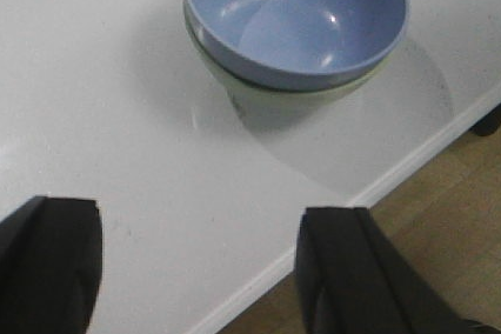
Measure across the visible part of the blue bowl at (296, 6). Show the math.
Real size ≈ 12.9 cm
Edges: (185, 2), (406, 2)
Size in pixels = 406 − 185 = 221 px
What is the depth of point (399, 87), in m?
0.384
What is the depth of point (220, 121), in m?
0.373
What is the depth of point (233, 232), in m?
0.338
